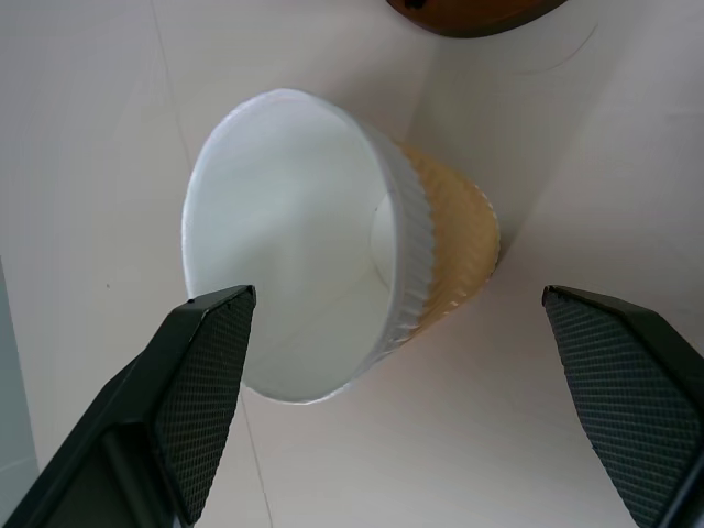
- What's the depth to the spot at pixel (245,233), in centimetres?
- 13.3cm
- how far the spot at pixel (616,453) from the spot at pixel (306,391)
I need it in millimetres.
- 67mm
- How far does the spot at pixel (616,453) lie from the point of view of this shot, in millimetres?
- 76mm
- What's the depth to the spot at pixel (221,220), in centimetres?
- 12.6cm
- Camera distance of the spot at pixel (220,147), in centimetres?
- 11.4cm
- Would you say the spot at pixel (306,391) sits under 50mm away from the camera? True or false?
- False
